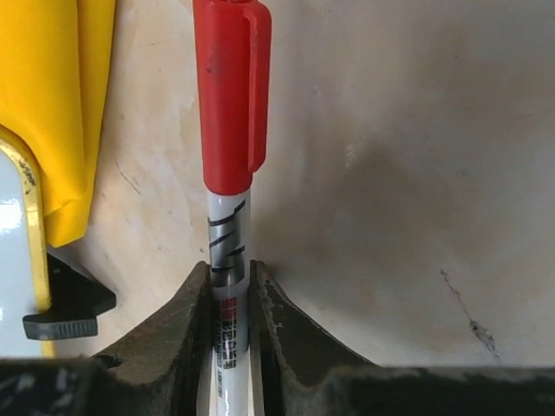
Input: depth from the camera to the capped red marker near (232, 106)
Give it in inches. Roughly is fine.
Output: 4 inches
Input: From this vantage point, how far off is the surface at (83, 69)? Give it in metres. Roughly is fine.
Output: 0.14 metres
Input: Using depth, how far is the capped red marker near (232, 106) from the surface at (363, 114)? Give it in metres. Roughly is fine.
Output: 0.03 metres
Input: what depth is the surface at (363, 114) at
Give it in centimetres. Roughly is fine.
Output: 11 centimetres
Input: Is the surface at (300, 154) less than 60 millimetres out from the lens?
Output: no
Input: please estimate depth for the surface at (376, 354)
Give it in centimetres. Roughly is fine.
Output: 14 centimetres
